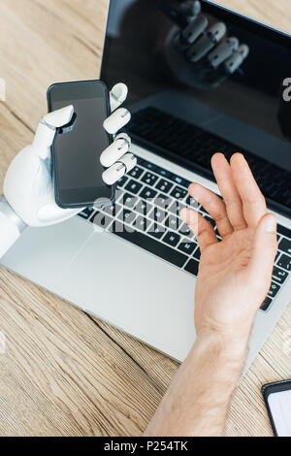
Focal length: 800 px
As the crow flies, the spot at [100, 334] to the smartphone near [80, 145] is 21.8 cm.
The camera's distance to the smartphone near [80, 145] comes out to 89.6 cm.
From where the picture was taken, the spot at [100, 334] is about 92.9 cm away.
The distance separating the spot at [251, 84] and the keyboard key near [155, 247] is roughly 22.2 cm.
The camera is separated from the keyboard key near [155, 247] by 96.5 cm.
